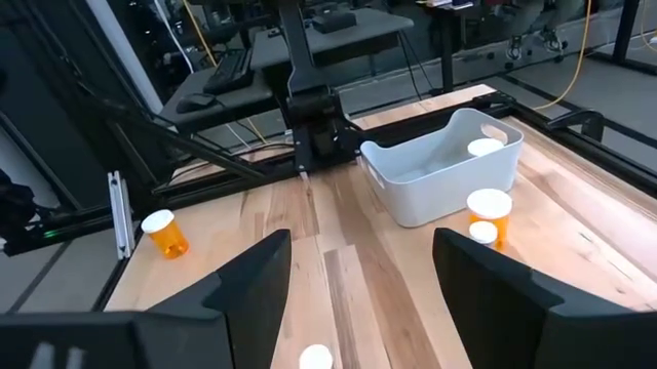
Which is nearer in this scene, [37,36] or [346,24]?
[37,36]

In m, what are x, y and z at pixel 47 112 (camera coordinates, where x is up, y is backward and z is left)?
(0.485, -2.181, 1.910)

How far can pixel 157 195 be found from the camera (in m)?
0.637

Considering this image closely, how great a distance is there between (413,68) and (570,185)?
3180 millimetres

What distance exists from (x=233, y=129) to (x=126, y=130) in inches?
15.71

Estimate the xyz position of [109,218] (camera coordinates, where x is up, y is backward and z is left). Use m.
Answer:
(-0.064, -0.632, 0.434)

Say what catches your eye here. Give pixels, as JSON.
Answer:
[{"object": "white bin", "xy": [441, 168]}]

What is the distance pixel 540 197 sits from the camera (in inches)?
17.18

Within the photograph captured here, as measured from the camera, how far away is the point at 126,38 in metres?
2.843

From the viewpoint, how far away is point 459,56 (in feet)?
11.282

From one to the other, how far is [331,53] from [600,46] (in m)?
3.265

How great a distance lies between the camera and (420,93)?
114.38 inches

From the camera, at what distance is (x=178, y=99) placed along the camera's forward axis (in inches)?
40.92

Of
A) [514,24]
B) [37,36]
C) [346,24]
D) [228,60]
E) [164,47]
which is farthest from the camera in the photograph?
[164,47]

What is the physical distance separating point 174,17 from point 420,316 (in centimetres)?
360.2

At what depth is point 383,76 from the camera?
136.81 inches

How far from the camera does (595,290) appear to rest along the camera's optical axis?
1.046 ft

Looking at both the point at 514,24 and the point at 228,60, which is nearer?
the point at 228,60
